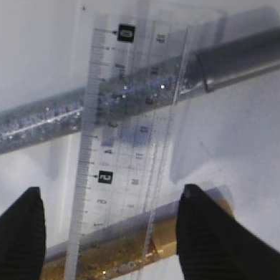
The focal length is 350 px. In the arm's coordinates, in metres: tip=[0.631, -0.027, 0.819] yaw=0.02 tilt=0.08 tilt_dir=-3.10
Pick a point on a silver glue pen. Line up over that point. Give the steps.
Silver glue pen: at (111, 106)
Going straight down, the gripper lands at: (110, 185)
Gap right in the image: about 0.001 m
Gap up in the image: about 0.029 m
Image right, in the arm's axes = (cos(yaw), sin(yaw)) = (cos(0.02), sin(0.02)) = (1.000, 0.020)
Image up, in the arm's axes = (-sin(yaw), cos(yaw)) = (-0.020, 1.000)
Move = gap right * image right + gap up * image up = 0.001 * (1.000, 0.020) + 0.029 * (-0.020, 1.000) = (0.000, 0.029) m
New position = tip + move = (0.631, -0.027) + (0.000, 0.029) = (0.631, 0.002) m
Length of the move = sqrt(0.000^2 + 0.029^2) = 0.029 m
Lined up before the move (within 0.02 m)? 0.029 >= 0.02, so no
